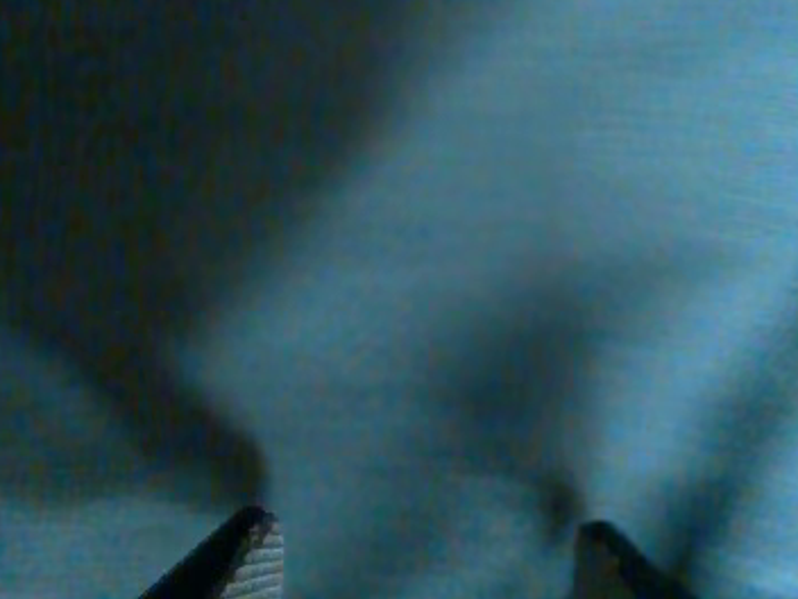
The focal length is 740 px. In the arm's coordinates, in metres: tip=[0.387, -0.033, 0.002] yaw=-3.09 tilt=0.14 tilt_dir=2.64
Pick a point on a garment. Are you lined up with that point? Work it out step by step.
Garment: at (431, 169)
Where the gripper would land: (418, 503)
Gap right in the picture ≈ 0.002 m
Gap up in the picture ≈ 0.049 m
Picture right, in the arm's axes = (cos(yaw), sin(yaw)) = (cos(-3.09), sin(-3.09)) = (-0.999, -0.052)
Picture up, in the arm's axes = (-sin(yaw), cos(yaw)) = (0.052, -0.999)
Move = gap right * picture right + gap up * picture up = 0.002 * (-0.999, -0.052) + 0.049 * (0.052, -0.999) = (0.001, -0.049) m
Goal = tip + move = (0.387, -0.033) + (0.001, -0.049) = (0.388, -0.082) m
Distance to move = sqrt(0.001^2 + (-0.049)^2) = 0.049 m
Lined up (within 0.02 m)? 0.049 >= 0.02, so no
